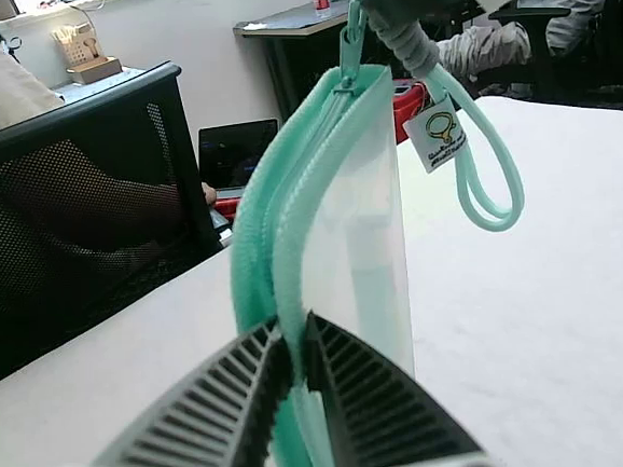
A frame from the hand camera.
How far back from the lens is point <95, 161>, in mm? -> 605
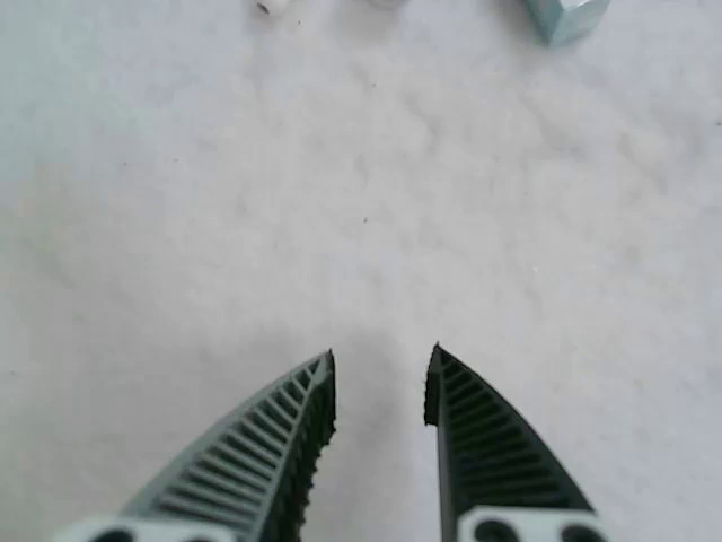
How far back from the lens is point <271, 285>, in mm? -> 180
